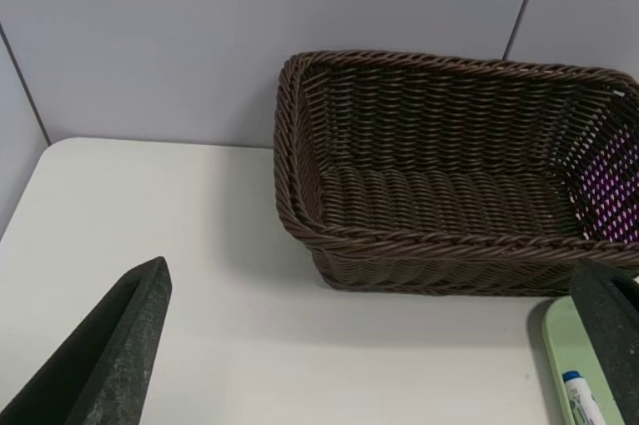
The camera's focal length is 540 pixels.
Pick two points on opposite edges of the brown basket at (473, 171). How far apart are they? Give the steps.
Actual size ≈ 19.0 cm
Edge pixels: (492, 294), (504, 62)
Apparent size = √((504 - 492)² + (294 - 62)²) = 232 px
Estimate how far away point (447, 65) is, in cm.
42.9
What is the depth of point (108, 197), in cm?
46.6
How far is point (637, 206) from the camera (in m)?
0.42
